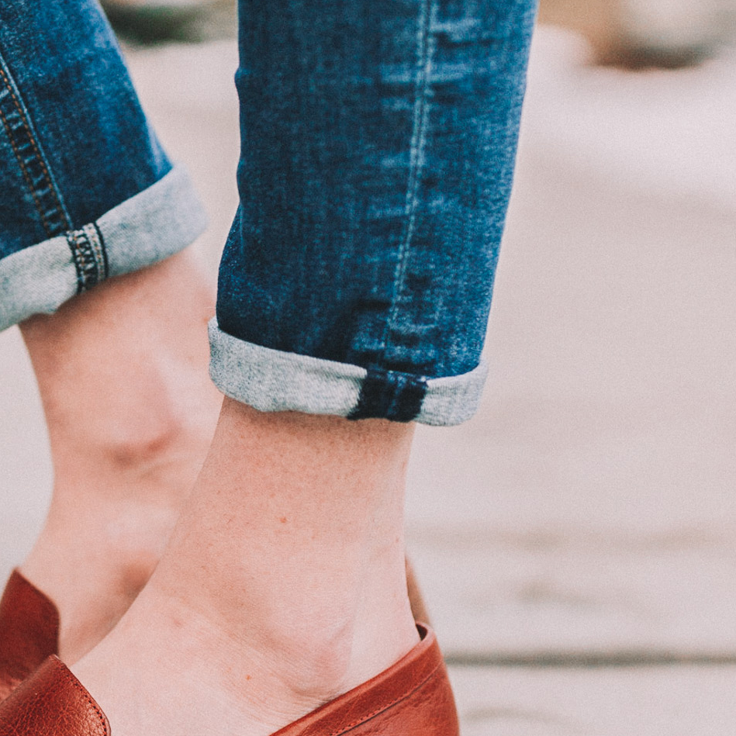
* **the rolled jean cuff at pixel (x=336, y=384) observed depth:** 69.1 cm.
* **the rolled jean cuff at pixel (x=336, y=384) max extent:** 8.6 cm.
